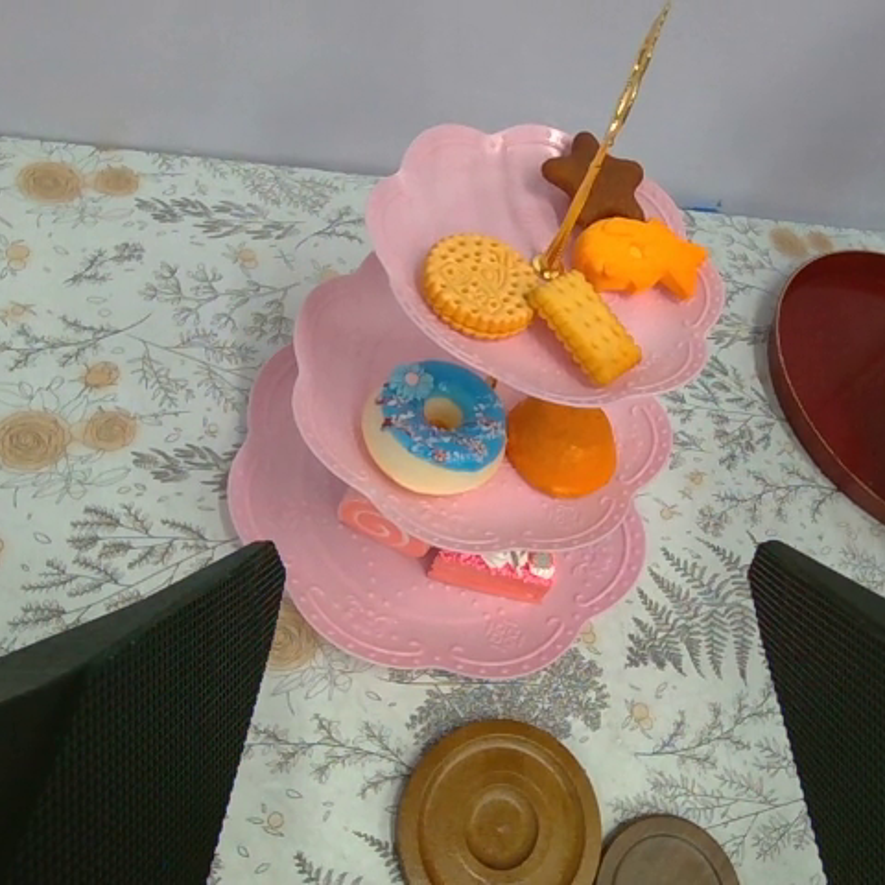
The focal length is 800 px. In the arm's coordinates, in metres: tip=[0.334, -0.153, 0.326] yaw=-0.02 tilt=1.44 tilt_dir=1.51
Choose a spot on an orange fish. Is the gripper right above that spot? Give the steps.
Orange fish: at (633, 257)
Where the gripper would land: (336, 801)
Error right in the picture ≈ 0.075 m
Error up in the picture ≈ 0.188 m
Picture right, in the arm's axes = (cos(yaw), sin(yaw)) = (cos(-0.02), sin(-0.02)) = (1.000, -0.020)
Picture up, in the arm's axes = (-sin(yaw), cos(yaw)) = (0.020, 1.000)
Move = error right · picture right + error up · picture up = 0.075 · (1.000, -0.020) + 0.188 · (0.020, 1.000) = (0.079, 0.186) m
New position = tip + move = (0.334, -0.153) + (0.079, 0.186) = (0.413, 0.033) m
Distance to move = √(0.079² + 0.186²) = 0.202 m
Lined up (within 0.02 m)? 0.202 ≥ 0.02, so no
